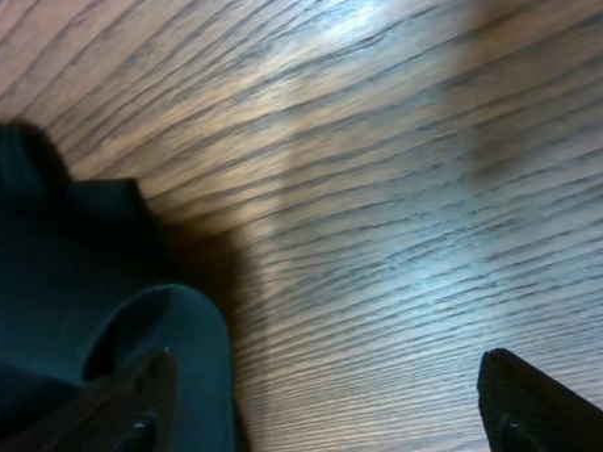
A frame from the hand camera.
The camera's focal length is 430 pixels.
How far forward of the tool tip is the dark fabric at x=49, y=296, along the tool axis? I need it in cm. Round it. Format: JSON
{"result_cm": 4}

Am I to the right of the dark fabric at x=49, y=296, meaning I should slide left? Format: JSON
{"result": true}

